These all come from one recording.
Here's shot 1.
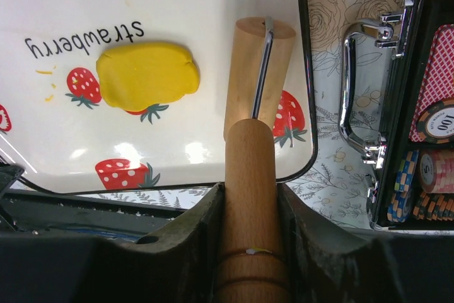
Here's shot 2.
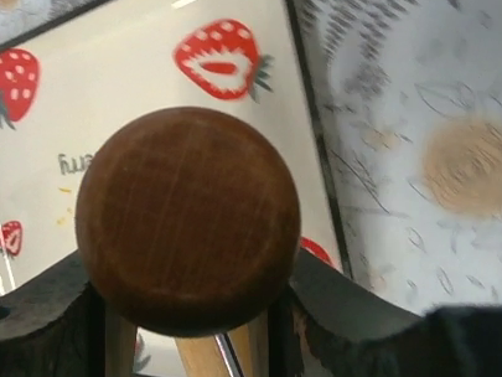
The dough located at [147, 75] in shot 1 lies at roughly 226 mm from the camera.
